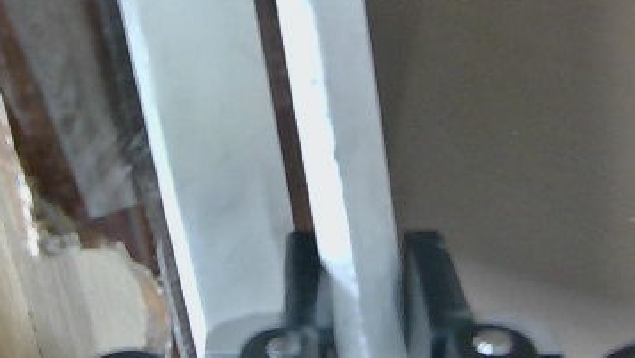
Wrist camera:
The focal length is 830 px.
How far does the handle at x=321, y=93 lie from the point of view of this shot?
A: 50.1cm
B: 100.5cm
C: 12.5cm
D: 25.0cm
C
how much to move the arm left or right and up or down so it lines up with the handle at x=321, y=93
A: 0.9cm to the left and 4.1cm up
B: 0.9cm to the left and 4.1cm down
A
